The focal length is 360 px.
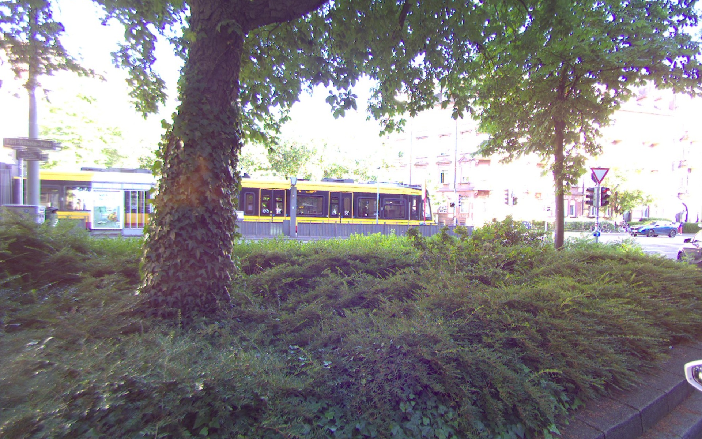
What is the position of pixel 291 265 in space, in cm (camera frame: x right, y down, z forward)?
(-83, 57, 485)

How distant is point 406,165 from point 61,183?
131 ft

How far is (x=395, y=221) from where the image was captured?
20.9m

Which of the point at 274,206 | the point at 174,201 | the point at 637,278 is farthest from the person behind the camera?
the point at 274,206

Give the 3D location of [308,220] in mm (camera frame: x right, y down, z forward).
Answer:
(-2726, -127, 21796)

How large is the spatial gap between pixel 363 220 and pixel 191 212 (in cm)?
1944

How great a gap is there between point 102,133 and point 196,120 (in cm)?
3998

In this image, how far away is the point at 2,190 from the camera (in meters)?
18.4

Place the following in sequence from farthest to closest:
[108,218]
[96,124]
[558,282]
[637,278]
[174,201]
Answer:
[96,124] > [108,218] > [637,278] > [558,282] > [174,201]

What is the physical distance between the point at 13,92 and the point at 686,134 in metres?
68.4

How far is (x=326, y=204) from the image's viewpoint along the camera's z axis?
21989 millimetres

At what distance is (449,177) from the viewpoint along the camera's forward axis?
4740 cm

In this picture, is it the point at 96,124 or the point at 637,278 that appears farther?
the point at 96,124

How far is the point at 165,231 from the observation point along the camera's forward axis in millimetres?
3204

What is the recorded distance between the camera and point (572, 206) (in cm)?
4739

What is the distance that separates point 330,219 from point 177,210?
18.9 m

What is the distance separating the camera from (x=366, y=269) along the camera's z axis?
5310mm

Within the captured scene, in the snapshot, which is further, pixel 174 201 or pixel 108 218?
pixel 108 218

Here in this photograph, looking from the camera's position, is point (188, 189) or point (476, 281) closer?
point (188, 189)

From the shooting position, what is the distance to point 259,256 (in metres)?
5.84

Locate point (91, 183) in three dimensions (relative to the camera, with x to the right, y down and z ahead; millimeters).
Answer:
(-12547, -1770, 17264)

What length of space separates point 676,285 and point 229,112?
598 cm

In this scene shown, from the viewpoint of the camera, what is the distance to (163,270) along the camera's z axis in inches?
127
